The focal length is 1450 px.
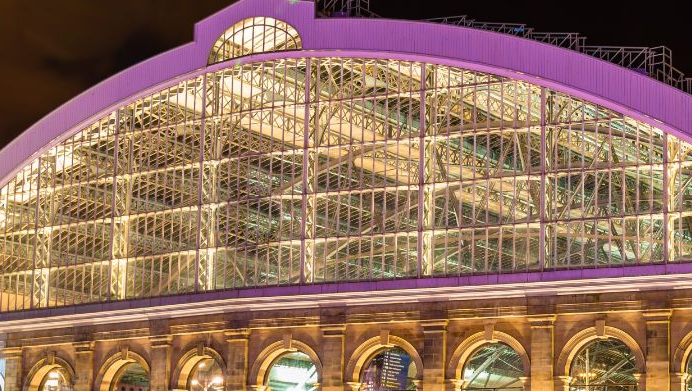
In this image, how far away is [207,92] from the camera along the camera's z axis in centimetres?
6780

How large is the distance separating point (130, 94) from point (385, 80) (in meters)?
13.6

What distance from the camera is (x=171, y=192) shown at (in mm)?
67918

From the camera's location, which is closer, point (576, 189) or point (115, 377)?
point (576, 189)

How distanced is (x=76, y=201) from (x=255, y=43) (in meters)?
12.0

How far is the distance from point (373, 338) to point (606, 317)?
1041 centimetres

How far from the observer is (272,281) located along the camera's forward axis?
64632 millimetres

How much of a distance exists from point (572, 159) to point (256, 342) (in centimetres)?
1661

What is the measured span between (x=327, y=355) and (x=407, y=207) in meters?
7.33

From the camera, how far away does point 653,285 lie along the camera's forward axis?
5600 cm

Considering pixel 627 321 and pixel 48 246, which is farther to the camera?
pixel 48 246

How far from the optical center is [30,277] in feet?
237

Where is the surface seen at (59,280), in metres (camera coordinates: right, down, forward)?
(-13.62, 4.10, 71.04)

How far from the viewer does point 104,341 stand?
227 ft

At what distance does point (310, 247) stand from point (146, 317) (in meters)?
8.94

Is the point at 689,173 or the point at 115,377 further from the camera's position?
the point at 115,377

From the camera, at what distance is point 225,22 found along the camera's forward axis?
222 ft

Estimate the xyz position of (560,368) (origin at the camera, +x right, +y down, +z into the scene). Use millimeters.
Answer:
(8659, 7012, 57925)

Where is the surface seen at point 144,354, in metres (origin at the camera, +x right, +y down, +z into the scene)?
(-9.22, 7.34, 67.90)

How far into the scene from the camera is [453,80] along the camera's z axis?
61.3 meters

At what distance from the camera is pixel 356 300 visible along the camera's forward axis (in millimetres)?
61966
